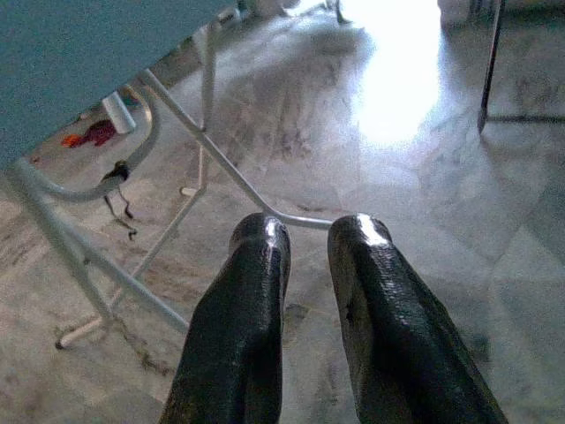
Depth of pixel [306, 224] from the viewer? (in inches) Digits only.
36.7

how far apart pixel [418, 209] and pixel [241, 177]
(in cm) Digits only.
49.8

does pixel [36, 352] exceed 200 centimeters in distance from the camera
no

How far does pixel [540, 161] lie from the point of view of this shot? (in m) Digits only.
1.027

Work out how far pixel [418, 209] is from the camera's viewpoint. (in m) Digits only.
0.992

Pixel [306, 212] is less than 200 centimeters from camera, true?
yes

